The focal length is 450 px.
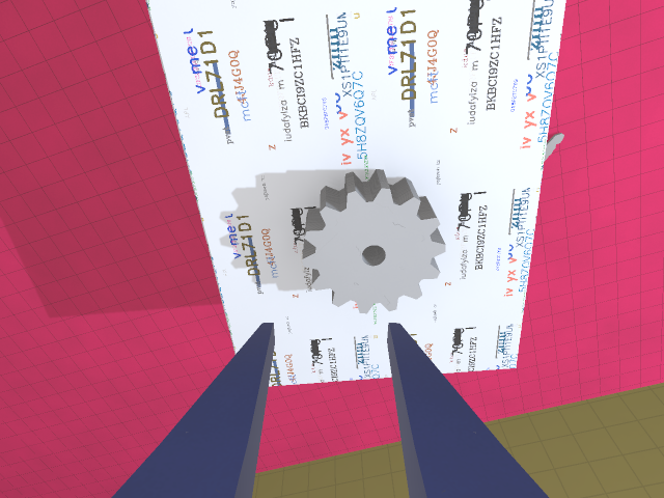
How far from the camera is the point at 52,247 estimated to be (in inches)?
11.93

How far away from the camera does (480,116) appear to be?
173 mm

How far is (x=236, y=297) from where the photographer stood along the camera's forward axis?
21.2cm

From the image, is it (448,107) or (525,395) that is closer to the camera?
(448,107)

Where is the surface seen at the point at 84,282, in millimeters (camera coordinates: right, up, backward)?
(-173, -24, -316)

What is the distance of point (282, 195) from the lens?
18.8 centimetres

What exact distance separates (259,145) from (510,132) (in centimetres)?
9.8

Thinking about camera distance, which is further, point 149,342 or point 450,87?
point 149,342

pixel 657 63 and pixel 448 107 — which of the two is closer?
pixel 448 107

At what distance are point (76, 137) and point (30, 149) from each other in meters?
0.03

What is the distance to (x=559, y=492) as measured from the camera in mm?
527

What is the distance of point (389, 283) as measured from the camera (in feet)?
0.60

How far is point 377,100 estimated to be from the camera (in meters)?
0.17

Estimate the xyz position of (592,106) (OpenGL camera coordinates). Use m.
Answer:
(0.151, 0.082, -0.262)

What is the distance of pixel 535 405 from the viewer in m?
0.38

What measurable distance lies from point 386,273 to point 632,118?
0.643 feet

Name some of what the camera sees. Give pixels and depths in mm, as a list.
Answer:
- gear [367,227]: 171 mm
- box [363,113]: 172 mm

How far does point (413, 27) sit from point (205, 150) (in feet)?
0.29
